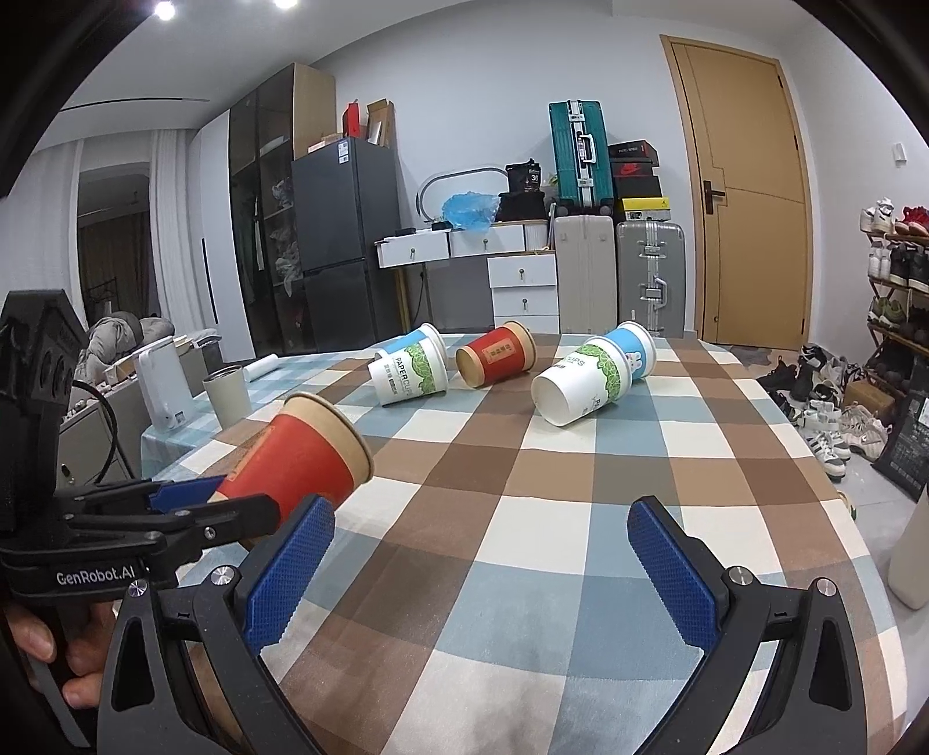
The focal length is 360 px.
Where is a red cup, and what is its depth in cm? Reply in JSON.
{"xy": [504, 352], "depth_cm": 44.0}
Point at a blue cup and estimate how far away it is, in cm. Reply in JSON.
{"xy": [630, 337], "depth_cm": 39.2}
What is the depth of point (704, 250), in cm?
179.8
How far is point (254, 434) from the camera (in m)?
0.39
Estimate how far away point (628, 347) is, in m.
0.39
